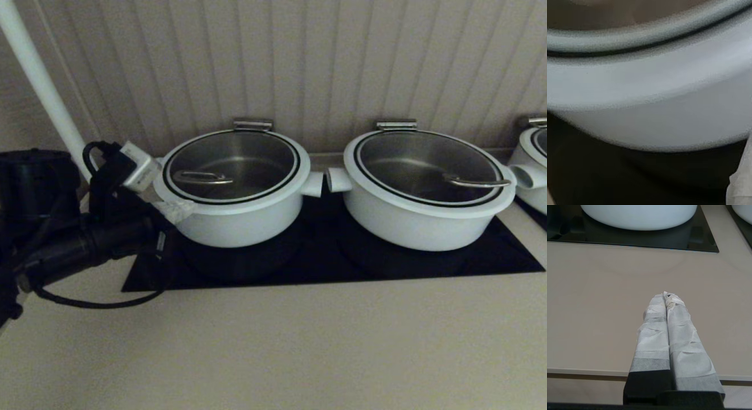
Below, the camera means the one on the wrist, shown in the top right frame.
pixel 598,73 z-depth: 8 in
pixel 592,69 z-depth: 8 in
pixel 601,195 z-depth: 13 in
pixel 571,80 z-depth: 8 in
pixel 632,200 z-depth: 13 in
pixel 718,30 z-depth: 8 in
